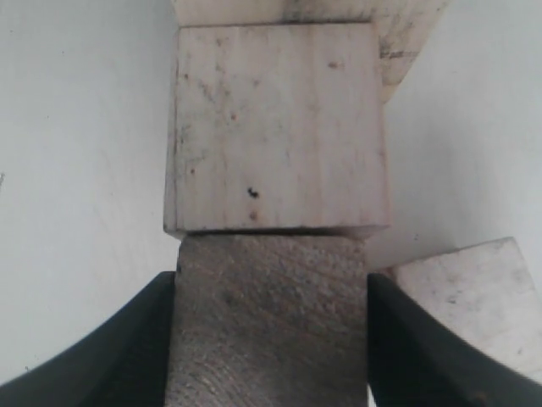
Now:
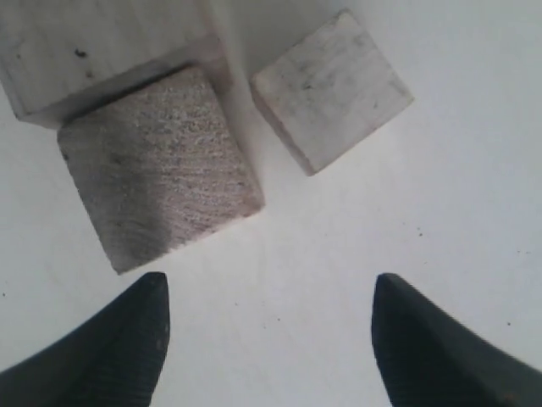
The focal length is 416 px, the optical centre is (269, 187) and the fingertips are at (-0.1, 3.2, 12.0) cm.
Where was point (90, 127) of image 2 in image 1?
[218, 251]
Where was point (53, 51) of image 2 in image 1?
[228, 180]
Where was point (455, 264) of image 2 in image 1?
out of view
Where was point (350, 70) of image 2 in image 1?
[501, 302]
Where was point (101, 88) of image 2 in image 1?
[255, 229]
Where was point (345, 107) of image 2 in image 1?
[487, 339]
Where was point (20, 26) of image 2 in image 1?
[206, 145]
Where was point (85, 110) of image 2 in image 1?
[223, 232]
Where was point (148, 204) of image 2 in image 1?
[238, 370]
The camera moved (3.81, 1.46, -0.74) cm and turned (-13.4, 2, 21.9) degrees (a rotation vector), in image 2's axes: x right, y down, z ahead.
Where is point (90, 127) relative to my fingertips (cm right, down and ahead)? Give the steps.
Same point in image 1: (218, 251)
Lens distortion: small
Without the rotation = (218, 251) rotated by (13.4, -2, -21.9) degrees = (213, 173)
Disparity in x = 213 - 90 = 123 px
Pixels from centre = 213 - 269 = -56 px
Depth = (focal length * move right - pixels from centre * move ahead) / disparity = (416 * 3.81 - (-56) * (-0.74)) / 123 = (1584.96 - 41.44) / 123 = 1543.52 / 123 = 12.5 cm
Right of the camera = (x - centre x) * depth / focal length = (90 - 269) * 12.5 / 416 = -5.4 cm
Down from the camera = (y - centre y) * depth / focal length = (127 - 187) * 12.5 / 416 = -1.8 cm
From the fingertips = (right, down, depth) - fingertips = (-5.4, -1.8, 12.5) - (-0.1, 3.2, 12.0) = (-5.3, -5.0, 0.5) cm
Between the fingers? no
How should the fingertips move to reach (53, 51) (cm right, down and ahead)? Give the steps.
Same point in image 1: (228, 180)
Lens distortion: small
Without the rotation = (228, 180) rotated by (13.4, -2, -21.9) degrees = (194, 102)
Disparity in x = 194 - 53 = 141 px
Pixels from centre = 194 - 269 = -75 px
Depth = (focal length * move right - pixels from centre * move ahead) / disparity = (416 * 3.81 - (-75) * (-0.74)) / 141 = (1584.96 - 55.5) / 141 = 1529.46 / 141 = 10.8 cm
Right of the camera = (x - centre x) * depth / focal length = (53 - 269) * 10.8 / 416 = -5.6 cm
Down from the camera = (y - centre y) * depth / focal length = (51 - 187) * 10.8 / 416 = -3.5 cm
From the fingertips = (right, down, depth) - fingertips = (-5.6, -3.5, 10.8) - (-0.1, 3.2, 12.0) = (-5.5, -6.7, -1.2) cm
Between the fingers? no
